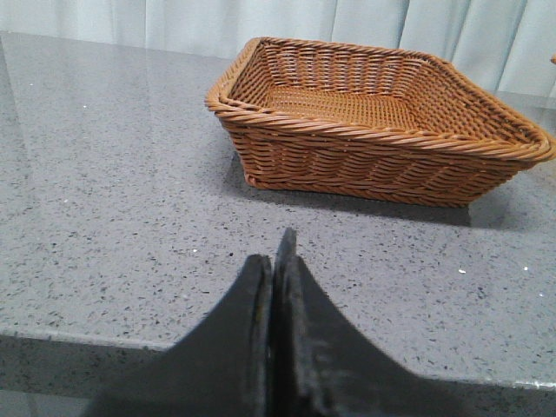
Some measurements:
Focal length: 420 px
Question: camera to pixel (x=90, y=16) distance pls
(Unit: millimetres) Tell me briefly.
Answer: The photo places pixel (x=90, y=16) at a depth of 718 millimetres.

Question: Which lies at the greater depth: pixel (x=449, y=36) or the brown wicker basket seen at (x=374, y=148)? Answer in a sentence.
Answer: Comparing the brown wicker basket seen at (x=374, y=148) and pixel (x=449, y=36), the more distant object is pixel (x=449, y=36).

Question: What is the distance between the camera and pixel (x=466, y=106)? (Unit: millimetres) Tell me briefly.
Answer: From the lens, pixel (x=466, y=106) is about 411 millimetres away.

Question: So how far away from us is pixel (x=228, y=362) in this picture? (Unit: millimetres) Tell me briefly.
Answer: The photo places pixel (x=228, y=362) at a depth of 65 millimetres.

